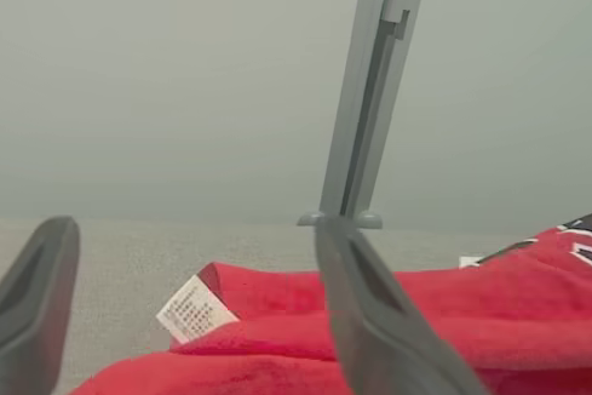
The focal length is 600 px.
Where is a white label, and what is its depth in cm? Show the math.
Location: (194, 312)
Opposite edges: (173, 337), (217, 295)
Apparent size = sqrt((217 - 173)^2 + (337 - 295)^2) = 61 px
Real size ≈ 3.2 cm
Distance from the camera = focal length * real size / apparent size = 600 * 3.2 / 61 = 31.5 cm
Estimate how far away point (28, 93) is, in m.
0.67
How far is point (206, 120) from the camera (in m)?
0.70
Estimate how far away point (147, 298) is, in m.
0.35
